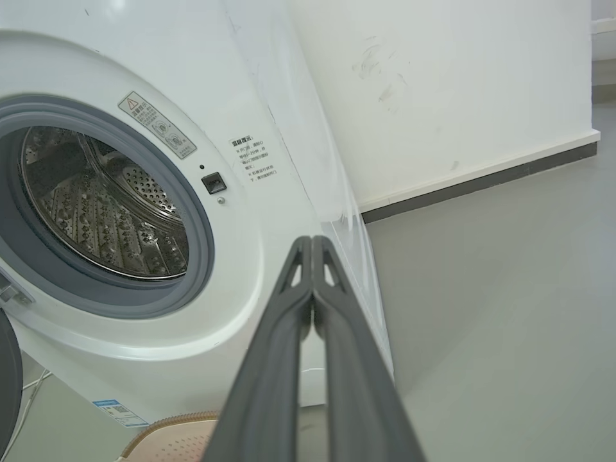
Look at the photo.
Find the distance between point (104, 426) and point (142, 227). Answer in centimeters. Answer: Looks like 51.0 cm.
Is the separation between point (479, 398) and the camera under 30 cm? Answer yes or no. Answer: No
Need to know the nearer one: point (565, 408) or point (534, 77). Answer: It's point (565, 408).
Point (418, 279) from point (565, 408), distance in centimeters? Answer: Around 38.0 cm, point to point.
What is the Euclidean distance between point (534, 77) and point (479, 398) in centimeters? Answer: It comes to 78.6 cm.
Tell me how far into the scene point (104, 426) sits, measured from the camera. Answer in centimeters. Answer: About 78.2 cm from the camera.
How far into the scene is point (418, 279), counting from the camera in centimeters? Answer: It's roughly 79.2 cm from the lens.
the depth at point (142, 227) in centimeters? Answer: About 82.6 cm from the camera.
